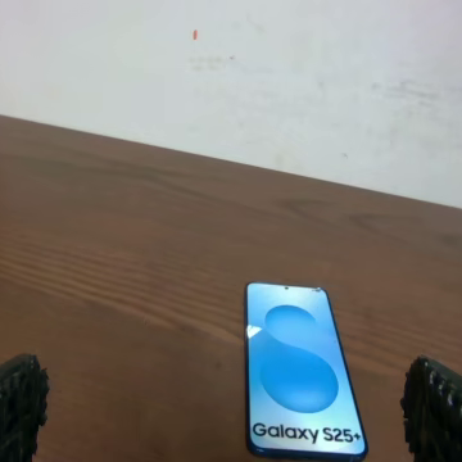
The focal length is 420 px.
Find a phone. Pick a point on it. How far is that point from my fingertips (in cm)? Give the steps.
Where the fingertips would meet: pixel (224, 379), depth ≈ 9.5 cm
Phone: pixel (304, 424), depth ≈ 26.3 cm
Forward = object depth - fingertip depth = 26.3 - 9.5 = 16.8 cm
Right of the fingertips ≈ 4.9 cm
Down from the fingertips ≈ 8.8 cm
Straight-line distance = sqrt(forward^2 + right^2 + down^2) = sqrt(16.8^2 + 4.9^2 + 8.8^2) = 19.6 cm
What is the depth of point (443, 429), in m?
0.079
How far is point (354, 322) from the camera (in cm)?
35.9
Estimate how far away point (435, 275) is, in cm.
43.6
